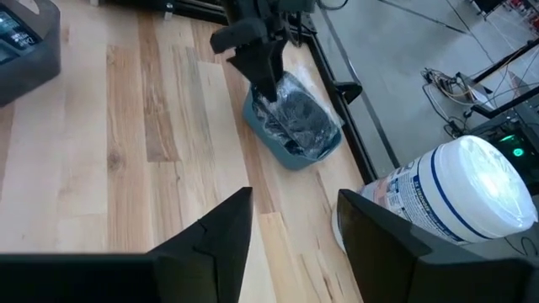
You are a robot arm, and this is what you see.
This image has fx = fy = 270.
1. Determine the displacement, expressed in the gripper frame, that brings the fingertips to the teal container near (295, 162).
right: 27mm, down: 100mm, forward: 281mm
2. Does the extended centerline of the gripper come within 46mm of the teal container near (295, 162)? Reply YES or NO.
NO
